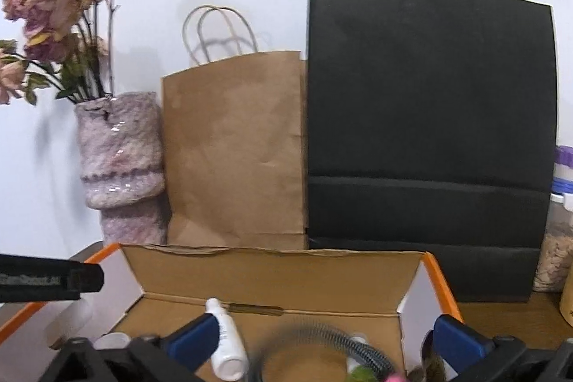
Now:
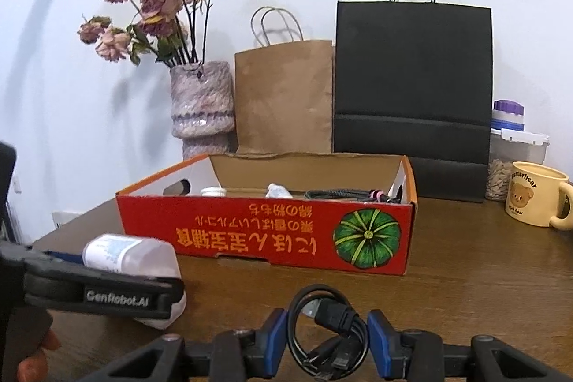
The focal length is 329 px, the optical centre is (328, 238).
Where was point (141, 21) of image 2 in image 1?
[26, 43]
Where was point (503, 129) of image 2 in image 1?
[566, 194]
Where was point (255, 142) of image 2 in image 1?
[191, 211]
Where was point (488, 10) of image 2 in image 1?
[547, 8]
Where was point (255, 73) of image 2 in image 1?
[189, 106]
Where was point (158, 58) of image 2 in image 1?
[59, 94]
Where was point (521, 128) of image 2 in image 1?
out of view
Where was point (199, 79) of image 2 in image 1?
[107, 122]
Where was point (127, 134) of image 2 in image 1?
[51, 186]
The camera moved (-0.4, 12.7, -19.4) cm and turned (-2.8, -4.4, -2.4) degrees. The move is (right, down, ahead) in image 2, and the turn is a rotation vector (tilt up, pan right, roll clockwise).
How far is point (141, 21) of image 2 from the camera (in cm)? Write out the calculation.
In image 1: (26, 43)
Lens distortion: too large to triangulate
Depth by eye ≈ 41.2 cm
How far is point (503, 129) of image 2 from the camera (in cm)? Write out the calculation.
In image 1: (566, 194)
Lens distortion: too large to triangulate
Depth by eye ≈ 45.2 cm
